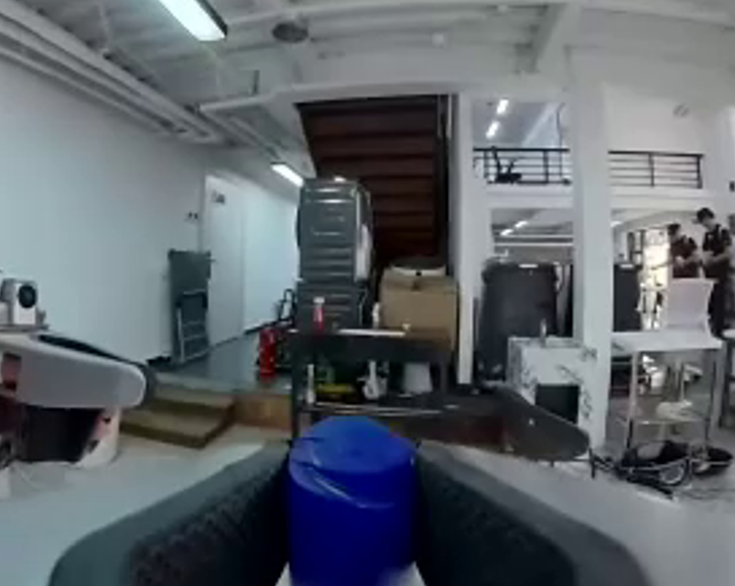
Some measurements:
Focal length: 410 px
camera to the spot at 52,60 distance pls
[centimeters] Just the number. 192.7
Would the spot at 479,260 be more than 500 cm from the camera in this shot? nope
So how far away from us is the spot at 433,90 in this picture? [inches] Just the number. 114.6
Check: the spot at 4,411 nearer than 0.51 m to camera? yep
